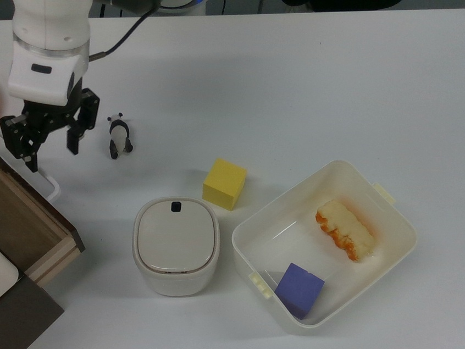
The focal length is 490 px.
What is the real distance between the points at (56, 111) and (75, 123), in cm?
7.1
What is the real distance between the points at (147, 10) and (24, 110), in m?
0.205
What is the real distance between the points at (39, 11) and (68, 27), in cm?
3.5
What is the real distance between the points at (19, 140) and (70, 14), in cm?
20.4
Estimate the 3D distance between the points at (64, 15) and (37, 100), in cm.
9.7
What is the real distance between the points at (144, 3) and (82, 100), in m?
0.172
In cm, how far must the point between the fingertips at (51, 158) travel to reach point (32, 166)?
4.1
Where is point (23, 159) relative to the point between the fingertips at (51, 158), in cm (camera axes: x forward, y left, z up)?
-3.8, 2.9, -0.4
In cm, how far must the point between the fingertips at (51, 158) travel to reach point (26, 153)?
6.2
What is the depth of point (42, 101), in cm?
54.7
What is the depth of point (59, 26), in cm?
52.9
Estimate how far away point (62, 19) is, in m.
0.522
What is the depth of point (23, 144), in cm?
68.2
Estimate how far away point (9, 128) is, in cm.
63.0
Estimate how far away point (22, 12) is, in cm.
52.1
